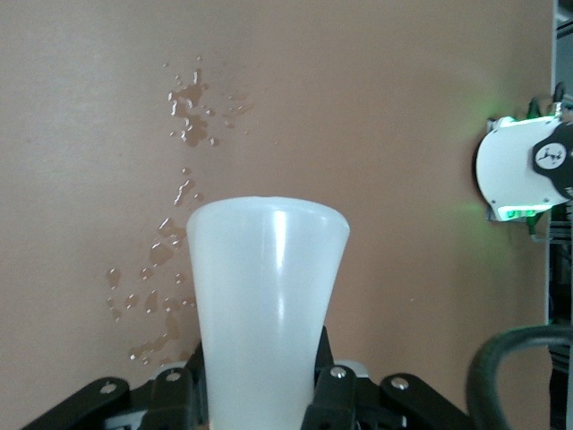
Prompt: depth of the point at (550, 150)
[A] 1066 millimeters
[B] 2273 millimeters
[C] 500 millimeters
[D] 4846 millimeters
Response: C

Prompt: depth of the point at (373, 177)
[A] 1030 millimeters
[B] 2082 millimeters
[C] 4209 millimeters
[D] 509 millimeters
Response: D

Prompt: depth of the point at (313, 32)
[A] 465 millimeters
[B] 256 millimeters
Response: A

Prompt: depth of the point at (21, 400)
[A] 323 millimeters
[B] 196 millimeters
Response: A

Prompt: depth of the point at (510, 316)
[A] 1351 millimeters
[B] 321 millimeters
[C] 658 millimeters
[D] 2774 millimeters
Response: C

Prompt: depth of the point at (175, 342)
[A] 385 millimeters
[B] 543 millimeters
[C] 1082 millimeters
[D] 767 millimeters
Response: A

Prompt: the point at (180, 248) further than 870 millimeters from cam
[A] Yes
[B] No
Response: B

